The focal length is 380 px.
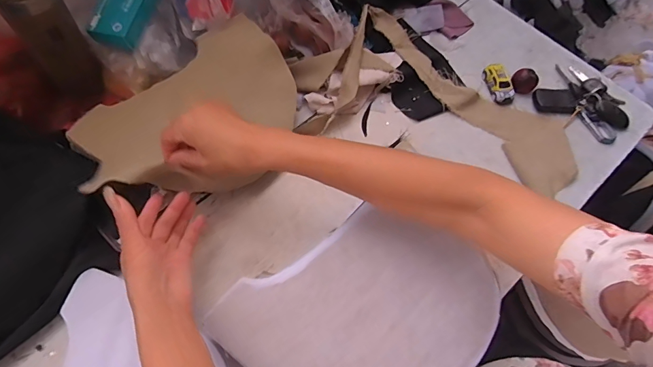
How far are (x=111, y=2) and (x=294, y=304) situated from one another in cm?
44.9

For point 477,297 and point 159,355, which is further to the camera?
point 477,297

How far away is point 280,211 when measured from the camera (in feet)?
1.664

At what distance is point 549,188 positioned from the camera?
0.515 meters

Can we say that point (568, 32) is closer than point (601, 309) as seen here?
No

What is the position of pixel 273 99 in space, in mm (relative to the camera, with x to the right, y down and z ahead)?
(-74, -116, 528)

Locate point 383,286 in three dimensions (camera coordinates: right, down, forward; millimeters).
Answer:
(56, 103, 388)

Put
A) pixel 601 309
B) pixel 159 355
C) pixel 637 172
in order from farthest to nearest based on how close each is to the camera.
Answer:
pixel 637 172 → pixel 159 355 → pixel 601 309

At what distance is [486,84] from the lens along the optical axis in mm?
579

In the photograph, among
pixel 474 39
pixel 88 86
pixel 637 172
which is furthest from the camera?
pixel 637 172

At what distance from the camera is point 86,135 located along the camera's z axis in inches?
18.43

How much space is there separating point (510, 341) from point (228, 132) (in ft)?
1.508

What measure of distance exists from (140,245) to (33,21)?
11.72 inches

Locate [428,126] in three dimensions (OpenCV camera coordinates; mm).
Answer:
(144, -82, 549)

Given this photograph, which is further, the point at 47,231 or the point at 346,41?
the point at 346,41

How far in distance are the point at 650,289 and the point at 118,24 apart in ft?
1.935

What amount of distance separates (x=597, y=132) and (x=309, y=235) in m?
0.434

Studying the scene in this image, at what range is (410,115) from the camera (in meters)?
0.560

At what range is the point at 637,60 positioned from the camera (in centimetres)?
105.8

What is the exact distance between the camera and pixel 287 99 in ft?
1.724

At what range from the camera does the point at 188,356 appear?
323mm

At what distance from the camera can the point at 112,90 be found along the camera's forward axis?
53.3 cm

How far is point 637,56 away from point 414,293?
1.116 m
